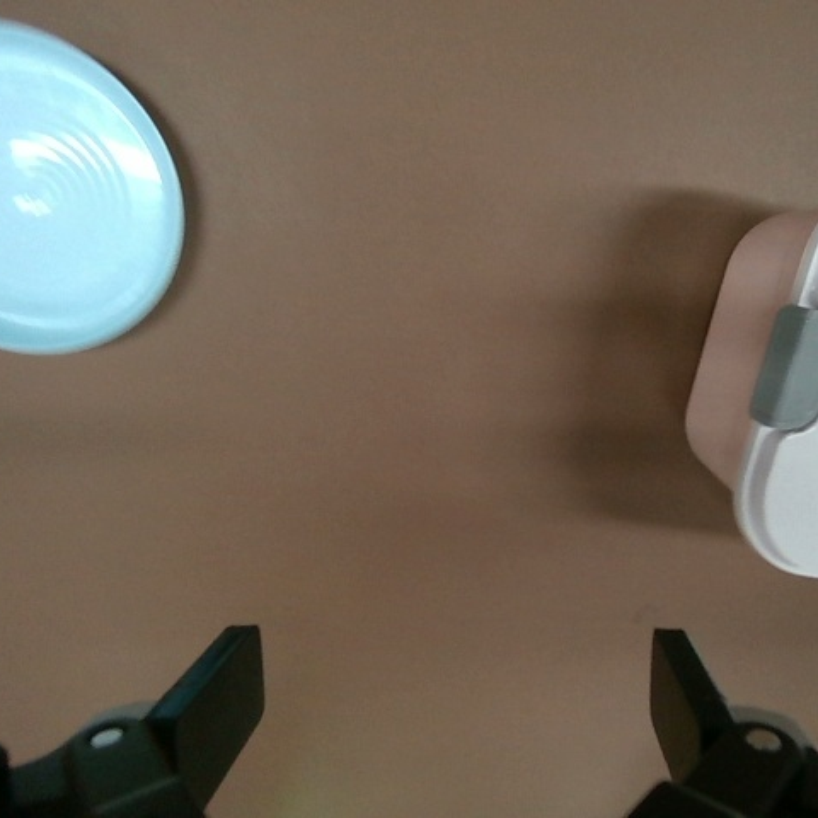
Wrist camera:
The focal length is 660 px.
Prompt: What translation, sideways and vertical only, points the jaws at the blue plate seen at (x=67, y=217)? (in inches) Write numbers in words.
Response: Left by ten inches; up by six inches

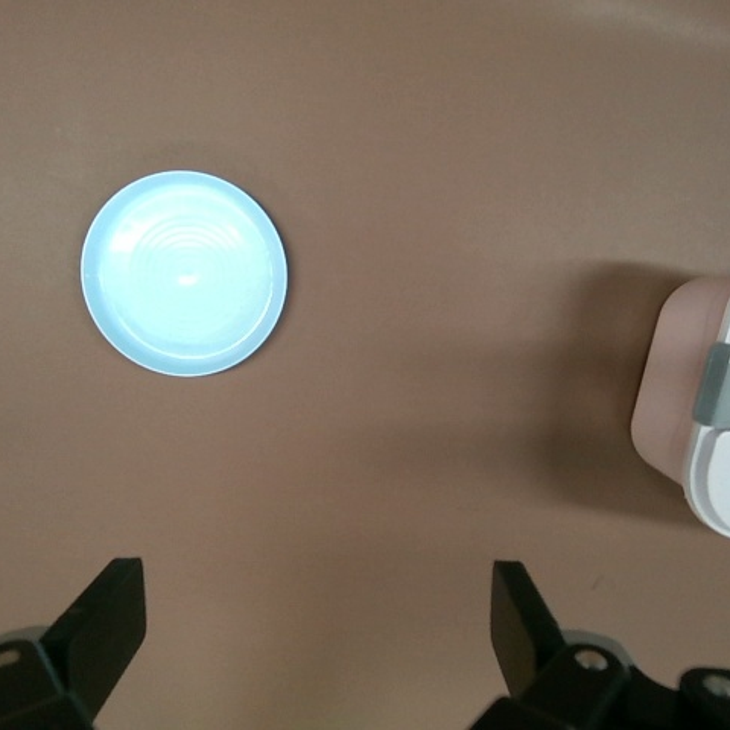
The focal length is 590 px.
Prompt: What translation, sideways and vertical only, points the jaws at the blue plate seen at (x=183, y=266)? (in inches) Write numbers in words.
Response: Left by six inches; up by five inches

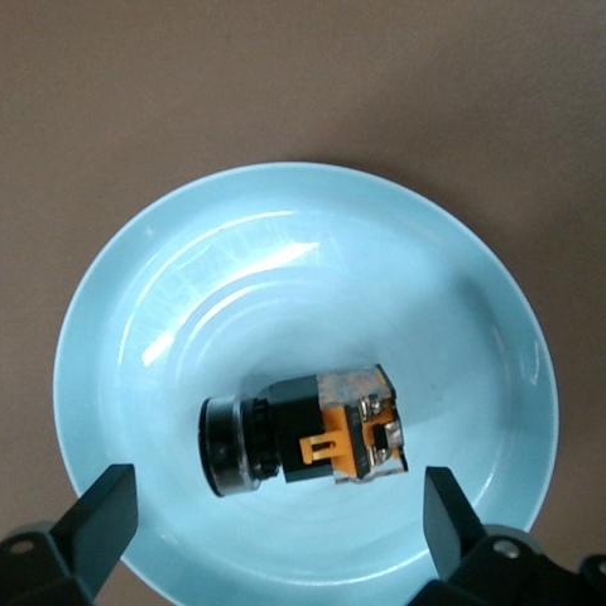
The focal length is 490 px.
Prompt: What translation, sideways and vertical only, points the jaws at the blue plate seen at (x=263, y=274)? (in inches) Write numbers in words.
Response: Left by zero inches; up by three inches

